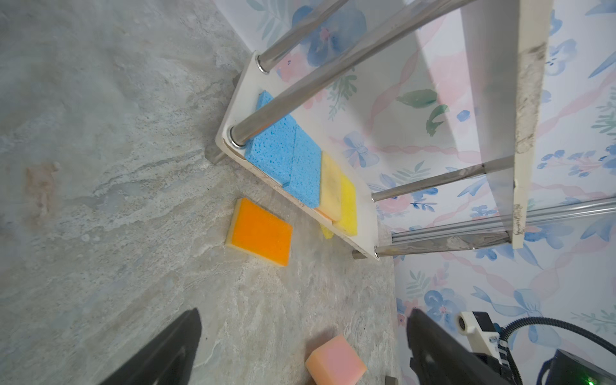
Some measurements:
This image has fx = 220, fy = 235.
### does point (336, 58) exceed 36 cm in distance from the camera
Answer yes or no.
no

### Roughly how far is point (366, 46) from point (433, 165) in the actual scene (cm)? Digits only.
59.5

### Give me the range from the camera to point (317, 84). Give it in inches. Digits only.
8.1

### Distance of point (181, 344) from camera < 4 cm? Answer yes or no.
no

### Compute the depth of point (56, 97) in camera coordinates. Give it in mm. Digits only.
206

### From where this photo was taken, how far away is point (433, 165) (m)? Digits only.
0.660

